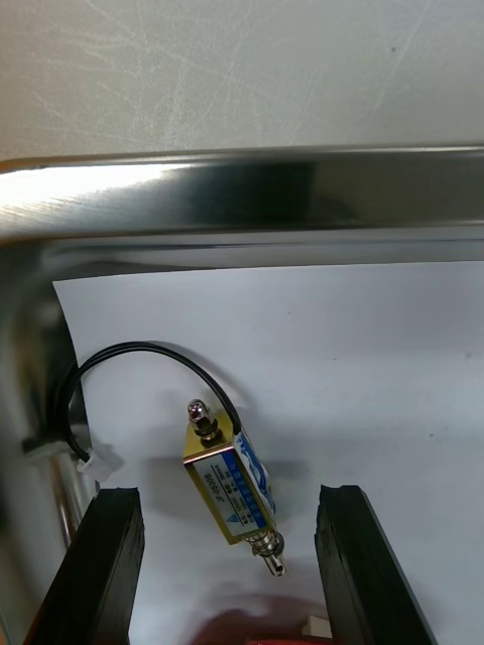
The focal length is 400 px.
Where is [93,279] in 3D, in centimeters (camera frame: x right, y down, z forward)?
(-3.3, -0.8, 9.5)

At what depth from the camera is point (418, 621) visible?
6.5cm

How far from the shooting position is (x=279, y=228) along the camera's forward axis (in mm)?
62

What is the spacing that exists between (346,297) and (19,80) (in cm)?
8.7

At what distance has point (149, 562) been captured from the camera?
0.126 meters

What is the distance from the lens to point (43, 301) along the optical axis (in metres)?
0.093

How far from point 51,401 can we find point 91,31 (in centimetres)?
8.6

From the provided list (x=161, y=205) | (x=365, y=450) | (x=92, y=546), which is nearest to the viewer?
(x=161, y=205)

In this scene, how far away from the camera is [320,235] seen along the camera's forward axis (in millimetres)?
65

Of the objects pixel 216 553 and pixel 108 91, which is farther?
pixel 216 553

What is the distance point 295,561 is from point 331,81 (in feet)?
0.442

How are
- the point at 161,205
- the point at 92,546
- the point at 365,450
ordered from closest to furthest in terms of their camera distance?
the point at 161,205, the point at 92,546, the point at 365,450

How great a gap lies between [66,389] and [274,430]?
0.186 ft

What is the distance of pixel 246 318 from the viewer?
98mm

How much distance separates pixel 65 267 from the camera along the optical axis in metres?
0.091

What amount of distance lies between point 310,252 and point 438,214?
31 mm

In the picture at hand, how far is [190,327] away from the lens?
3.90 inches

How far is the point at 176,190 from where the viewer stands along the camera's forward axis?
0.061 m

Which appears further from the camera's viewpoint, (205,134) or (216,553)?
(216,553)

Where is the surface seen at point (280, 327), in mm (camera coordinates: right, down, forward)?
(12, 4, 99)

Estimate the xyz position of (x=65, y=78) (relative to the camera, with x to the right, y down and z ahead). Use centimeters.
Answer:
(-3.6, -5.0, 8.3)

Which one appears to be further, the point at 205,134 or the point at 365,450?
the point at 365,450

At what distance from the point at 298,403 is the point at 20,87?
9.9 centimetres
